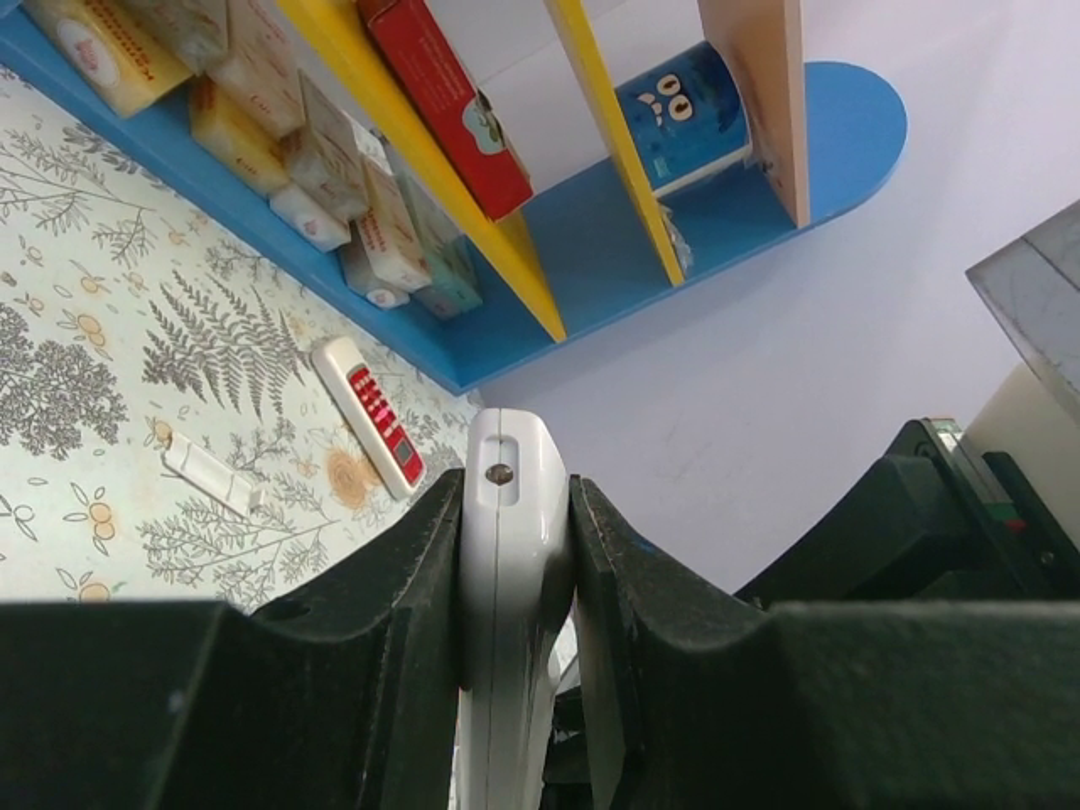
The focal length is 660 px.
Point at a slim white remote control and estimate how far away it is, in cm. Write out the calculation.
Position in the image: (343, 370)
Edges: (327, 343), (415, 489)
Size in the image = sqrt((415 - 327)**2 + (489 - 343)**2) = 170 px
True size ~ 13.0 cm
Depth = focal length * true size / size in the image = 660 * 13.0 / 170 = 50.5 cm
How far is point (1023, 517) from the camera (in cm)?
13.1
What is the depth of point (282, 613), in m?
0.07
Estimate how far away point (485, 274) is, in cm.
76.6
